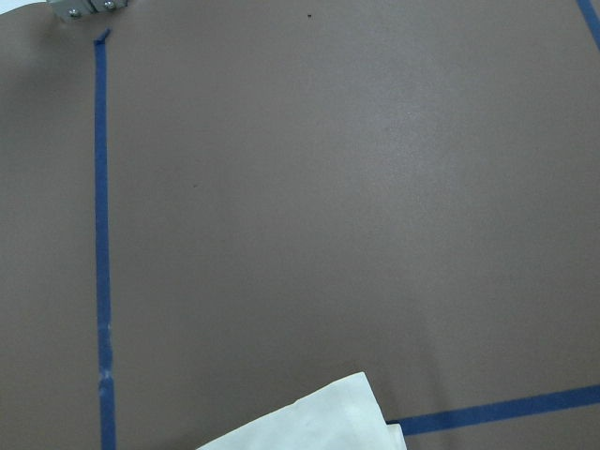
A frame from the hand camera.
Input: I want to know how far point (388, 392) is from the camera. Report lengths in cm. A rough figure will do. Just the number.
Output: 27
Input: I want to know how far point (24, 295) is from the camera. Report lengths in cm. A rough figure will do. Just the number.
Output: 31
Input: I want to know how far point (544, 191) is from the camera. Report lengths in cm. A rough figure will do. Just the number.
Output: 30
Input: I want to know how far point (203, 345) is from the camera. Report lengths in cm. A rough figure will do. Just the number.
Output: 29
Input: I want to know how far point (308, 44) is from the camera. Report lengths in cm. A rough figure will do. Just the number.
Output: 36
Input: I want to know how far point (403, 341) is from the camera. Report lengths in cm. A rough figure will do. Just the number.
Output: 28
